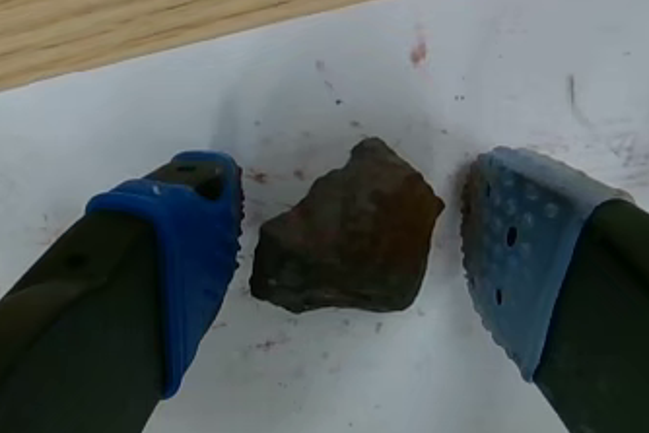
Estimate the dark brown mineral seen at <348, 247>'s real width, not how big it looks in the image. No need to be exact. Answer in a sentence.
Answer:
The physical width of the dark brown mineral seen at <348, 247> comes out to 3 cm.
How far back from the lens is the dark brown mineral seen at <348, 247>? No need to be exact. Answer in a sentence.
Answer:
The depth at the dark brown mineral seen at <348, 247> is 13 cm.
